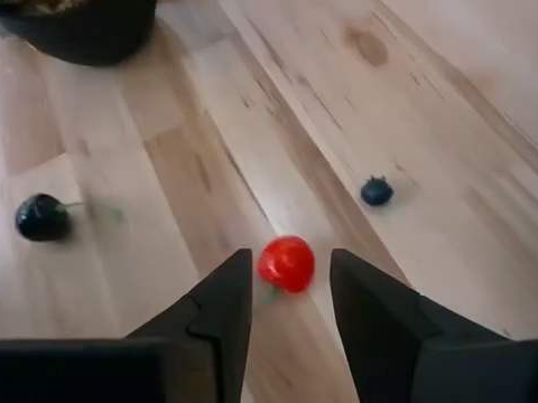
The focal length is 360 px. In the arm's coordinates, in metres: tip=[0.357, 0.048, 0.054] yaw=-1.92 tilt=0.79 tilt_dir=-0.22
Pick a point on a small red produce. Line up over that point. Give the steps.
Small red produce: at (286, 263)
Going straight down, the gripper lands at: (305, 304)
Offset right in the image ≈ -0.007 m
Offset up in the image ≈ 0.016 m
Image right, in the arm's axes = (cos(yaw), sin(yaw)) = (cos(-1.92), sin(-1.92)) = (-0.342, -0.940)
Image up, in the arm's axes = (-sin(yaw), cos(yaw)) = (0.940, -0.342)
Move = offset right · image right + offset up · image up = -0.007 · (-0.342, -0.940) + 0.016 · (0.940, -0.342) = (0.017, 0.001) m
New position = tip + move = (0.357, 0.048) + (0.017, 0.001) = (0.374, 0.049) m
Length of the move = √(0.017² + 0.001²) = 0.017 m
Lined up before moving (within 0.02 m)? 0.017 < 0.02, so yes
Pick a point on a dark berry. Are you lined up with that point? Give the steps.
Dark berry: at (377, 191)
Going straight down, the gripper lands at: (305, 304)
Offset right in the image ≈ 0.038 m
Offset up in the image ≈ 0.052 m
Image right, in the arm's axes = (cos(yaw), sin(yaw)) = (cos(-1.92), sin(-1.92)) = (-0.342, -0.940)
Image up, in the arm's axes = (-sin(yaw), cos(yaw)) = (0.940, -0.342)
Move = offset right · image right + offset up · image up = 0.038 · (-0.342, -0.940) + 0.052 · (0.940, -0.342) = (0.036, -0.054) m
New position = tip + move = (0.357, 0.048) + (0.036, -0.054) = (0.393, -0.006) m
Length of the move = √(0.036² + (-0.054)²) = 0.065 m
Lined up (within 0.02 m)? 0.065 ≥ 0.02, so no
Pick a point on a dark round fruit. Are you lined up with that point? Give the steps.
Dark round fruit: at (42, 218)
Going straight down, the gripper lands at: (305, 304)
Offset right in the image ≈ -0.132 m
Offset up in the image ≈ 0.044 m
Image right, in the arm's axes = (cos(yaw), sin(yaw)) = (cos(-1.92), sin(-1.92)) = (-0.342, -0.940)
Image up, in the arm's axes = (-sin(yaw), cos(yaw)) = (0.940, -0.342)
Move = offset right · image right + offset up · image up = -0.132 · (-0.342, -0.940) + 0.044 · (0.940, -0.342) = (0.087, 0.109) m
New position = tip + move = (0.357, 0.048) + (0.087, 0.109) = (0.444, 0.157) m
Length of the move = √(0.087² + 0.109²) = 0.139 m
Lined up (within 0.02 m)? 0.139 ≥ 0.02, so no
